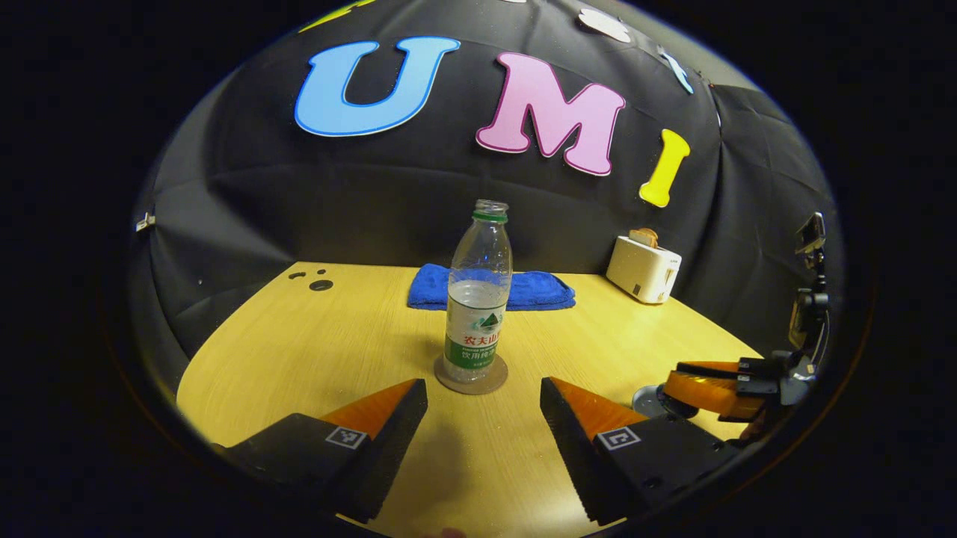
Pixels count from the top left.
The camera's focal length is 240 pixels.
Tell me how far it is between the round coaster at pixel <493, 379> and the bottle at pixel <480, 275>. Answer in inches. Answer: 6.7 in.
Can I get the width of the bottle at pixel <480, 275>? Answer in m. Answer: 0.058 m.
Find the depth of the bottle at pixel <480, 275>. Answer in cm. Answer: 21.4 cm.
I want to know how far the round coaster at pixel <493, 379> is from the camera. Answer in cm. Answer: 28.3 cm.
